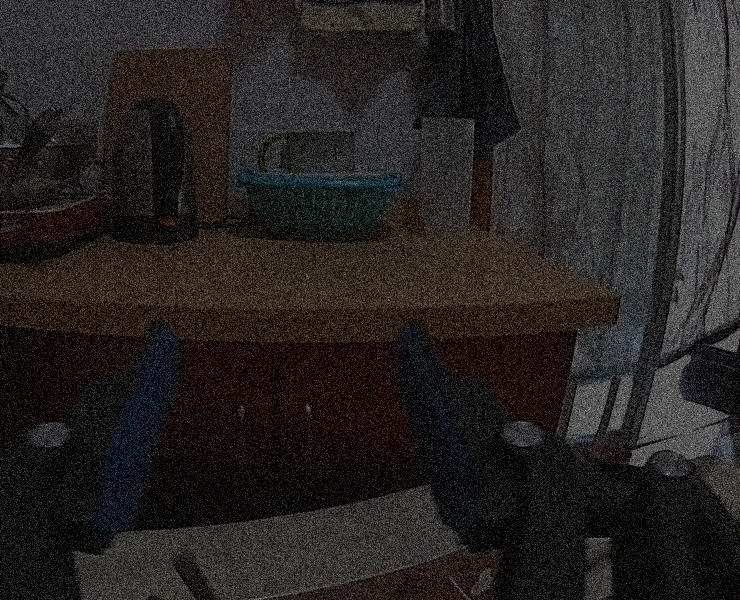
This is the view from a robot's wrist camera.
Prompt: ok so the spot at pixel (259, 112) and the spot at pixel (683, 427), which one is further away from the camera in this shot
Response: the spot at pixel (683, 427)

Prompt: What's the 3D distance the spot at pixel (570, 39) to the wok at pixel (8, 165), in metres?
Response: 1.417 metres

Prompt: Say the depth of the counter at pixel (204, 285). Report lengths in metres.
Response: 0.576 metres

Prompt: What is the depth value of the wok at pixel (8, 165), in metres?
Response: 0.586 metres

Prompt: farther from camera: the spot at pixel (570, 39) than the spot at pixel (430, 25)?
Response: yes

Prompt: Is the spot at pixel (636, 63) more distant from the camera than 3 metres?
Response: no

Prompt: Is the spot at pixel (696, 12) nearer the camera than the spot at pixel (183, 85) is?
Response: no

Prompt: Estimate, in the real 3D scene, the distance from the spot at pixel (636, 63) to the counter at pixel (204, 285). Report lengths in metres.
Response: 1.436 metres

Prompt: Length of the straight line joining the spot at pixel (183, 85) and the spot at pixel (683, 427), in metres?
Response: 1.961 metres

